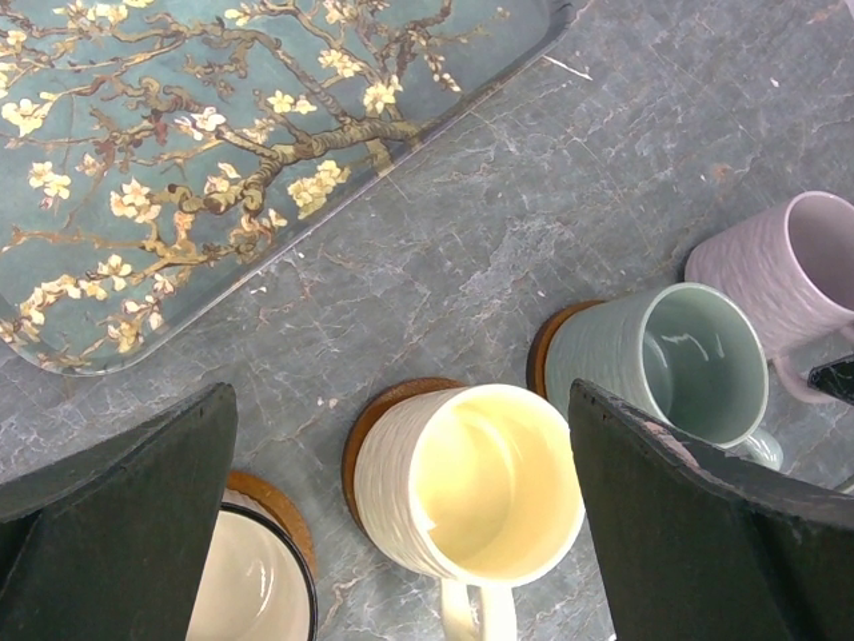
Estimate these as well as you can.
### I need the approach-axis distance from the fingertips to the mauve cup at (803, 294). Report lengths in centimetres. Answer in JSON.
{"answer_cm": 15.4}

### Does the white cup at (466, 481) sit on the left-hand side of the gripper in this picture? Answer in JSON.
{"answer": false}

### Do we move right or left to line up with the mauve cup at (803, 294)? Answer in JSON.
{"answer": "right"}

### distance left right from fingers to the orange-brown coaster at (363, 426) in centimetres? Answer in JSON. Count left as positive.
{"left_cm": 2.2}

